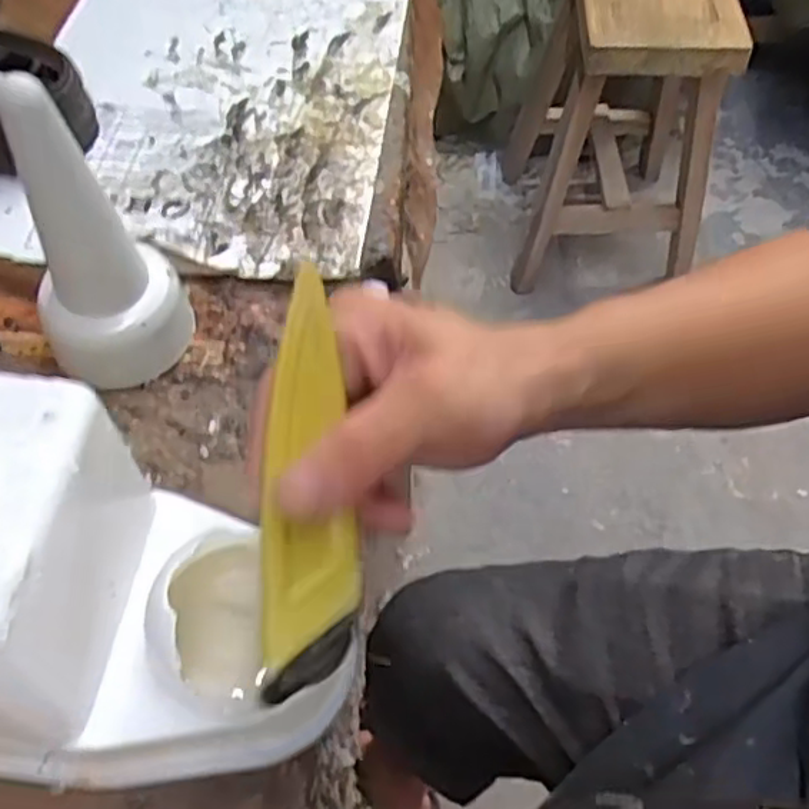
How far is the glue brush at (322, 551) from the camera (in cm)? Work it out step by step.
Opposite edges: (311, 263), (306, 687)
Physical size parallel to the image plane ≈ 13.7 cm
Size in pixels = √((311 - 306)² + (687 - 263)²) = 424 px
Focal length ≈ 830 px
Depth = focal length · physical size / size in pixels = 830 · 13.7 / 424 = 26.8 cm
